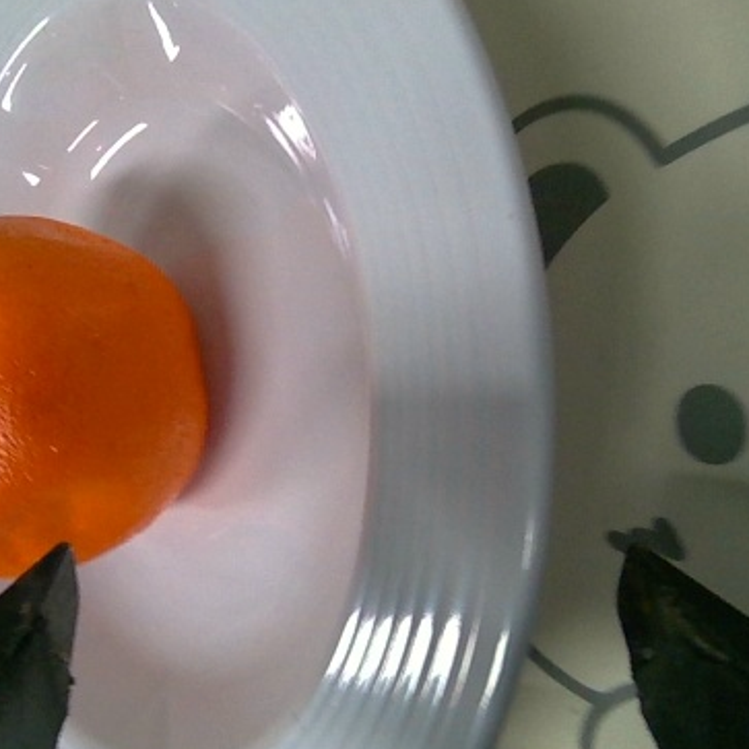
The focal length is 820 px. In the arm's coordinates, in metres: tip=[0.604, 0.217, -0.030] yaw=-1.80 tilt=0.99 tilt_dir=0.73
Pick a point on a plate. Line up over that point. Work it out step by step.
Plate: at (95, 50)
Going straight down, the gripper lands at: (422, 547)
Gap right in the picture ≈ -0.095 m
Gap up in the picture ≈ 0.093 m
Picture right, in the arm's axes = (cos(yaw), sin(yaw)) = (cos(-1.80), sin(-1.80)) = (-0.227, -0.974)
Picture up, in the arm's axes = (-sin(yaw), cos(yaw)) = (0.974, -0.227)
Move = gap right * picture right + gap up * picture up = -0.095 * (-0.227, -0.974) + 0.093 * (0.974, -0.227) = (0.112, 0.071) m
New position = tip + move = (0.604, 0.217) + (0.112, 0.071) = (0.716, 0.288) m
Length of the move = sqrt(0.112^2 + 0.071^2) = 0.133 m
Lined up before the move (within 0.02 m)? 0.133 >= 0.02, so no
